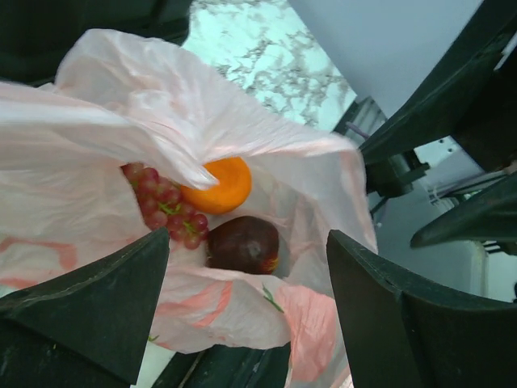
Best lateral move for the gripper to line up with the dark fruit seen at (243, 244): left.
As the camera sees it, getting the dark fruit seen at (243, 244) to the orange fruit seen at (227, 196) takes a move of 20 millimeters to the left, 51 millimeters up and 23 millimeters forward.
